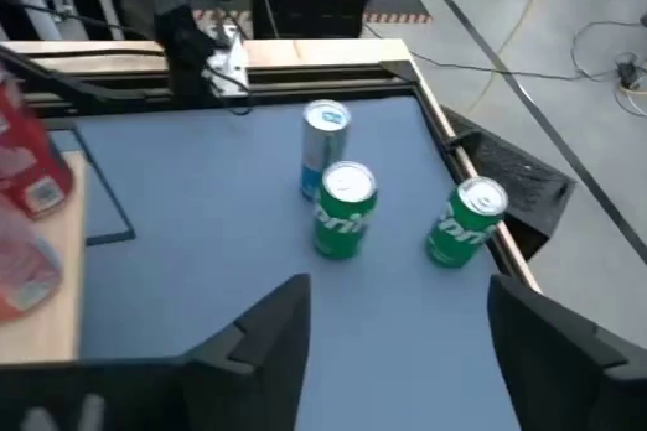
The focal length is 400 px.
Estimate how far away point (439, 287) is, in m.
0.51
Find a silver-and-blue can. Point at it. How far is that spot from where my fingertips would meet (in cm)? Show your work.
Where the fingertips would meet: pixel (405, 295), depth ≈ 10.9 cm
Silver-and-blue can: pixel (327, 117), depth ≈ 45.7 cm
Ahead = object depth − fingertip depth = 45.7 − 10.9 = 34.8 cm
Right of the fingertips ≈ -5.4 cm
Down from the fingertips ≈ -14.3 cm
Distance = √(ahead² + right² + down²) = √(34.8² + (-5.4)² + (-14.3)²) = 38.0 cm
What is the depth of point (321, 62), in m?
0.71
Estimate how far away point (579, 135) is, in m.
2.12
